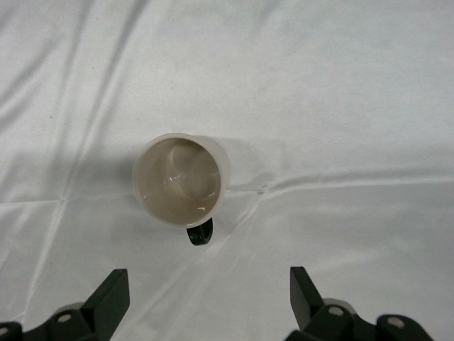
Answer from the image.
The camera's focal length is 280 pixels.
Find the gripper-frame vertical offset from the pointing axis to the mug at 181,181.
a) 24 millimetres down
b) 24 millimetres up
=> b)
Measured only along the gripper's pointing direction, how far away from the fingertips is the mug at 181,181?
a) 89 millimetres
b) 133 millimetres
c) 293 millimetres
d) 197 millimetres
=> d)
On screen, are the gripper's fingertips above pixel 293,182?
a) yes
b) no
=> b)
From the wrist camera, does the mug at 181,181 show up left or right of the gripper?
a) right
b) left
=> b)
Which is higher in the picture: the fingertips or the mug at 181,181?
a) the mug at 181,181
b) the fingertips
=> a)
